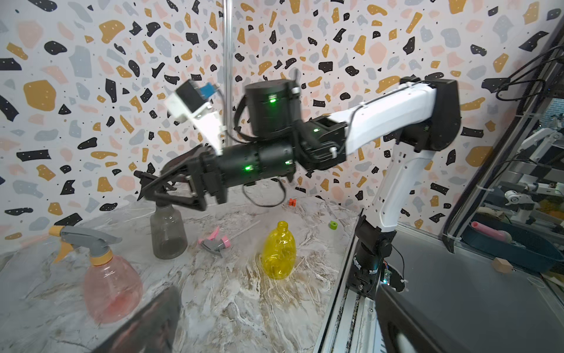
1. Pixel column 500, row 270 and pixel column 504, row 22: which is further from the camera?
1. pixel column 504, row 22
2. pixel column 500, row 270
2
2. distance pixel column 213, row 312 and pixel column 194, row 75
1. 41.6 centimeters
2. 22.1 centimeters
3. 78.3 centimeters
3
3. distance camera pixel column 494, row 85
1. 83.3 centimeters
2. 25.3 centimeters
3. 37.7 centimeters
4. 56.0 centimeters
4
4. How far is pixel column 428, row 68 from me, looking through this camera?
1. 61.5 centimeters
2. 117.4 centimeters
1
